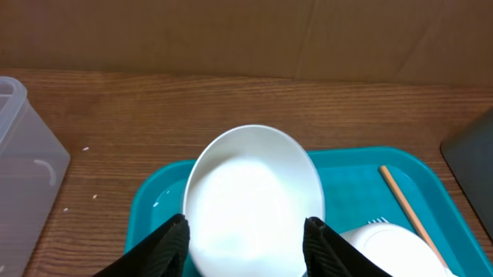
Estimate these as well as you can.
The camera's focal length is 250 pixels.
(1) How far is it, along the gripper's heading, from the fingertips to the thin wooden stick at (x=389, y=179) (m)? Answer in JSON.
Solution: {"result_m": 0.146}
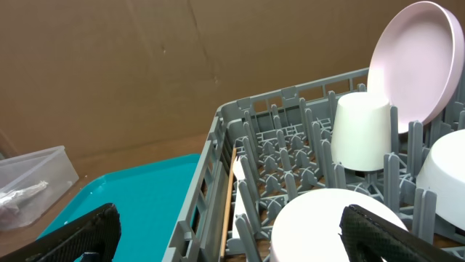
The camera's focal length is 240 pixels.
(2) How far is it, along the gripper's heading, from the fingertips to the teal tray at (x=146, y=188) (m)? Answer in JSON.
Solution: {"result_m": 0.325}
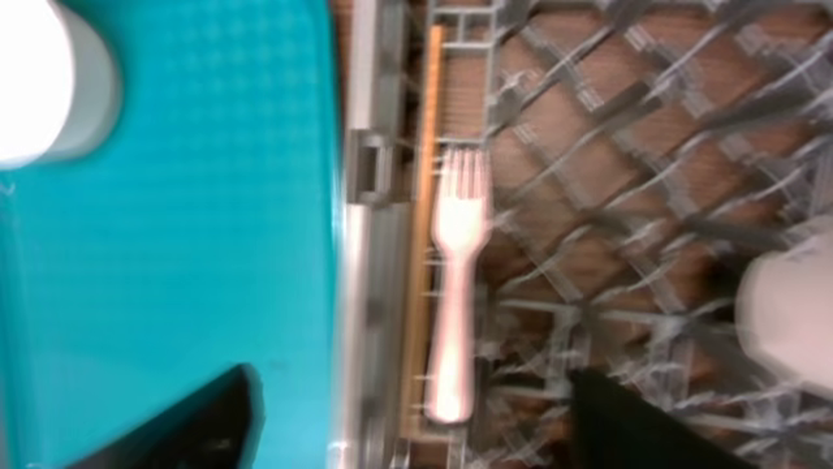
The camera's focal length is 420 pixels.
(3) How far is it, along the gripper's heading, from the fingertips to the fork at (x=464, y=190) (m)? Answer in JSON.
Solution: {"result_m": 0.124}
